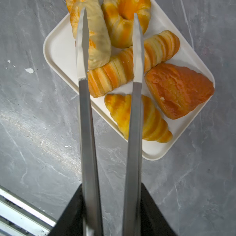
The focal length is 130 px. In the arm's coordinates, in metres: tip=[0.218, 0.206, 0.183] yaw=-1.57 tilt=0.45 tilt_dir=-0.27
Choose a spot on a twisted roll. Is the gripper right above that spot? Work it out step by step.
Twisted roll: at (99, 40)
Going straight down, the gripper lands at: (98, 137)
Offset right in the picture ≈ -0.002 m
Offset up in the picture ≈ 0.141 m
Picture right, in the arm's axes = (cos(yaw), sin(yaw)) = (cos(-1.57), sin(-1.57)) = (0.001, -1.000)
Picture up, in the arm's axes = (-sin(yaw), cos(yaw)) = (1.000, 0.001)
Move = offset right * picture right + offset up * picture up = -0.002 * (0.001, -1.000) + 0.141 * (1.000, 0.001) = (0.141, 0.002) m
New position = tip + move = (0.218, 0.206) + (0.141, 0.002) = (0.359, 0.208) m
Length of the move = sqrt(0.141^2 + 0.002^2) = 0.141 m
Lined up (within 0.02 m)? 0.141 >= 0.02, so no
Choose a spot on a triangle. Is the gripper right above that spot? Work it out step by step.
Triangle: at (177, 90)
Going straight down, the gripper lands at: (98, 137)
Offset right in the picture ≈ 0.141 m
Offset up in the picture ≈ 0.086 m
Picture right, in the arm's axes = (cos(yaw), sin(yaw)) = (cos(-1.57), sin(-1.57)) = (0.001, -1.000)
Picture up, in the arm's axes = (-sin(yaw), cos(yaw)) = (1.000, 0.001)
Move = offset right * picture right + offset up * picture up = 0.141 * (0.001, -1.000) + 0.086 * (1.000, 0.001) = (0.086, -0.141) m
New position = tip + move = (0.218, 0.206) + (0.086, -0.141) = (0.304, 0.065) m
Length of the move = sqrt(0.086^2 + (-0.141)^2) = 0.165 m
Lined up (within 0.02 m)? 0.165 >= 0.02, so no
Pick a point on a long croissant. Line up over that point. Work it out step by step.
Long croissant: at (113, 75)
Going straight down, the gripper lands at: (98, 137)
Offset right in the picture ≈ 0.024 m
Offset up in the picture ≈ 0.109 m
Picture right, in the arm's axes = (cos(yaw), sin(yaw)) = (cos(-1.57), sin(-1.57)) = (0.001, -1.000)
Picture up, in the arm's axes = (-sin(yaw), cos(yaw)) = (1.000, 0.001)
Move = offset right * picture right + offset up * picture up = 0.024 * (0.001, -1.000) + 0.109 * (1.000, 0.001) = (0.109, -0.024) m
New position = tip + move = (0.218, 0.206) + (0.109, -0.024) = (0.327, 0.182) m
Length of the move = sqrt(0.109^2 + (-0.024)^2) = 0.112 m
Lined up to begin with (within 0.02 m)? 0.112 >= 0.02, so no
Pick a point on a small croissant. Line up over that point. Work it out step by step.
Small croissant: at (154, 124)
Going straight down, the gripper lands at: (98, 137)
Offset right in the picture ≈ 0.096 m
Offset up in the picture ≈ 0.028 m
Picture right, in the arm's axes = (cos(yaw), sin(yaw)) = (cos(-1.57), sin(-1.57)) = (0.001, -1.000)
Picture up, in the arm's axes = (-sin(yaw), cos(yaw)) = (1.000, 0.001)
Move = offset right * picture right + offset up * picture up = 0.096 * (0.001, -1.000) + 0.028 * (1.000, 0.001) = (0.028, -0.096) m
New position = tip + move = (0.218, 0.206) + (0.028, -0.096) = (0.246, 0.110) m
Length of the move = sqrt(0.028^2 + (-0.096)^2) = 0.100 m
Lined up to begin with (within 0.02 m)? 0.100 >= 0.02, so no
